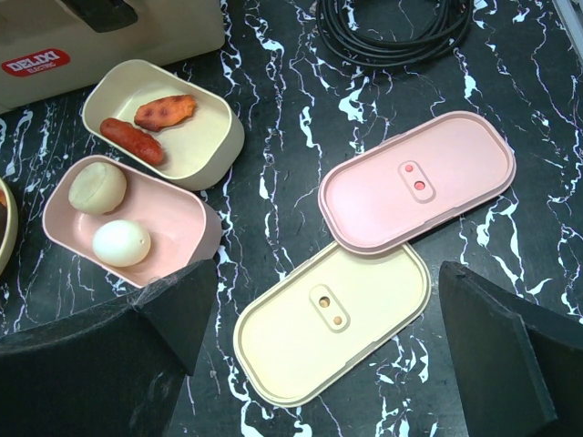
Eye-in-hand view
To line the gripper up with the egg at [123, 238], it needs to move 8.1 inches left.
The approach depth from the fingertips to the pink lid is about 7.9 inches.
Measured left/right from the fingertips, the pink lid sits 4.0 inches right.
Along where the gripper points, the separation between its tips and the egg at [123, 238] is 6.0 inches.
